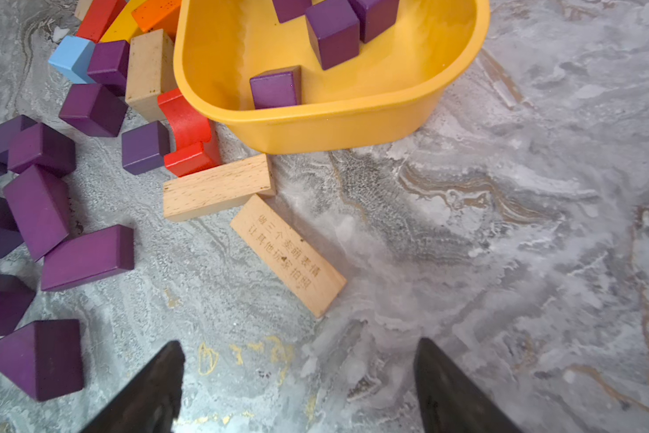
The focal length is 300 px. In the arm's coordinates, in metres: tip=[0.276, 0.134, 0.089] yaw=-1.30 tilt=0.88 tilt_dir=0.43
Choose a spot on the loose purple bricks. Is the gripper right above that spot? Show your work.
Loose purple bricks: at (41, 208)
Spot straight below the gripper: (321, 343)
Gap right in the image ≈ -0.196 m
Gap up in the image ≈ 0.077 m
Image right, in the arm's axes = (cos(yaw), sin(yaw)) = (cos(-1.30), sin(-1.30)) = (0.267, -0.964)
Image up, in the arm's axes = (-sin(yaw), cos(yaw)) = (0.964, 0.267)
Move = gap right × image right + gap up × image up = -0.196 × (0.267, -0.964) + 0.077 × (0.964, 0.267) = (0.022, 0.210) m
New position = tip + move = (0.276, 0.134) + (0.022, 0.210) = (0.298, 0.344) m
Distance to move = √(0.022² + 0.210²) = 0.211 m
Lined up (within 0.02 m)? 0.211 ≥ 0.02, so no
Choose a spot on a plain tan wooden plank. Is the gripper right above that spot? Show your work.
Plain tan wooden plank: at (288, 255)
Spot straight below the gripper: (321, 343)
Gap right in the image ≈ -0.016 m
Gap up in the image ≈ 0.043 m
Image right, in the arm's axes = (cos(yaw), sin(yaw)) = (cos(-1.30), sin(-1.30)) = (0.267, -0.964)
Image up, in the arm's axes = (-sin(yaw), cos(yaw)) = (0.964, 0.267)
Move = gap right × image right + gap up × image up = -0.016 × (0.267, -0.964) + 0.043 × (0.964, 0.267) = (0.037, 0.027) m
New position = tip + move = (0.276, 0.134) + (0.037, 0.027) = (0.313, 0.161) m
Distance to move = √(0.037² + 0.027²) = 0.046 m
Lined up (within 0.02 m)? 0.046 ≥ 0.02, so no
